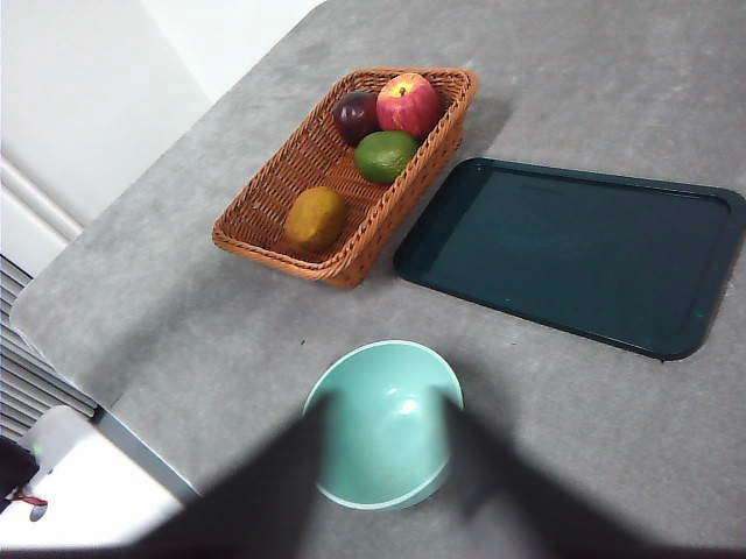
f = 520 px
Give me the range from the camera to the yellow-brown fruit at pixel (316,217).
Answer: 20.9 inches.
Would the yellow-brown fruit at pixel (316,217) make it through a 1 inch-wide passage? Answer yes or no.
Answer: No.
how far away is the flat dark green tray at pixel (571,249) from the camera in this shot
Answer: 17.6 inches.
